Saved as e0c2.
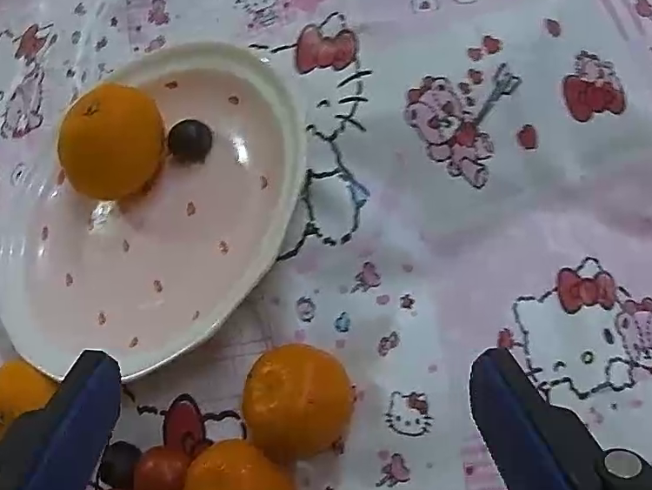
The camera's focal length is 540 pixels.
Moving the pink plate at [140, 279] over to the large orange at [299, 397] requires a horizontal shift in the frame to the right.
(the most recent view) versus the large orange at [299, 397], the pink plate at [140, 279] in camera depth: farther
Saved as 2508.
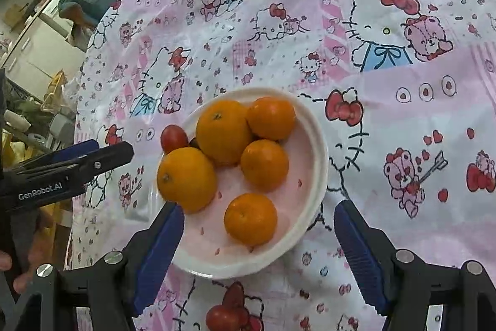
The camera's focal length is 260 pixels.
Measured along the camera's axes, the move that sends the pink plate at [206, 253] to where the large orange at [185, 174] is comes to 1 in to the left, 3 in up and 0 in forward.
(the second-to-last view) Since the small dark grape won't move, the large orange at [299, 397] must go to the left in the image to meet it.
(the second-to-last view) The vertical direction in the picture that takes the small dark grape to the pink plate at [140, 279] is down.
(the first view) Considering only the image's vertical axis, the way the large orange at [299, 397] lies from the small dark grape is down.
